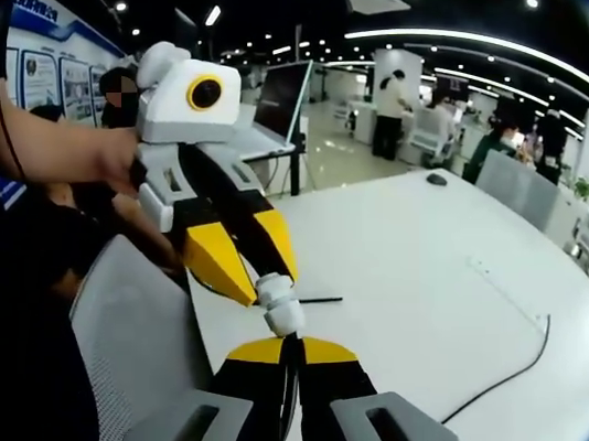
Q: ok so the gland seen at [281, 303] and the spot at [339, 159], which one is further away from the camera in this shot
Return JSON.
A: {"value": "spot at [339, 159]"}
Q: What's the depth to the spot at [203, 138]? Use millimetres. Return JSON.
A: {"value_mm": 163}
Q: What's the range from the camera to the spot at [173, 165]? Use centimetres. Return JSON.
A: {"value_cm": 13.8}
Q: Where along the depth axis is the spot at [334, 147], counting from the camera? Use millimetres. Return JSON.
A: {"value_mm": 3882}
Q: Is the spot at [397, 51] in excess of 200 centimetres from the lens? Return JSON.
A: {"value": true}
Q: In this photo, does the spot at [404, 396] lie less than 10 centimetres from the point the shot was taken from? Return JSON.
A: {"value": false}
